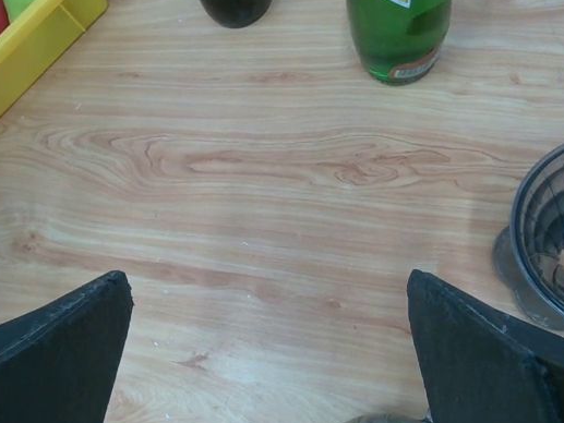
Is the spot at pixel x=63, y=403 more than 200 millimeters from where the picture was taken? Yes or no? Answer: no
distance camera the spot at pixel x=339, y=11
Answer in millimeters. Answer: 402 millimeters
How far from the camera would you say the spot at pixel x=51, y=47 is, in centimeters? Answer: 44.6 centimeters
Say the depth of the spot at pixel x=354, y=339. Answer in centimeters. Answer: 32.2 centimeters
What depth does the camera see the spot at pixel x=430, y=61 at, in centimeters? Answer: 34.3 centimeters
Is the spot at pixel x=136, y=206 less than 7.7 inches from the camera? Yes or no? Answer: no
